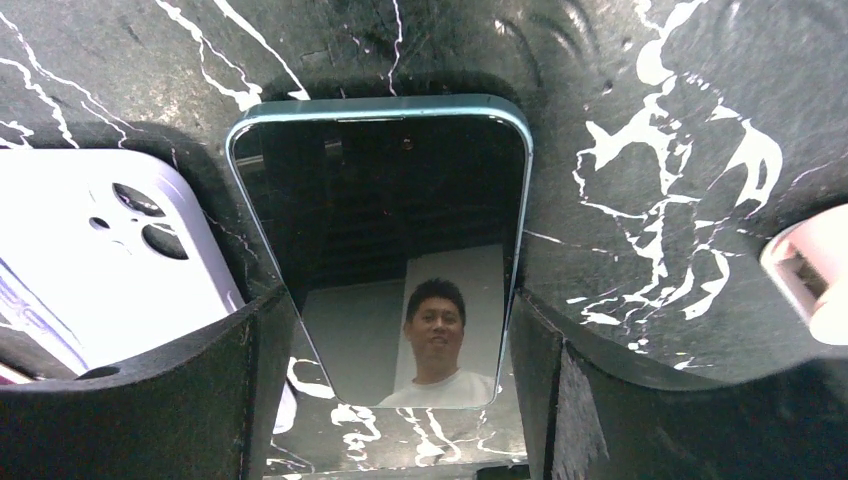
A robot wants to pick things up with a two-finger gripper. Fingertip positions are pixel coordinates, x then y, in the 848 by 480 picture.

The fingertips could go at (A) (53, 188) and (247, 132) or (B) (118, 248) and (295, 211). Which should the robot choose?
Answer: B

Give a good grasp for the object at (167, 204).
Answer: [[154, 244], [254, 216]]

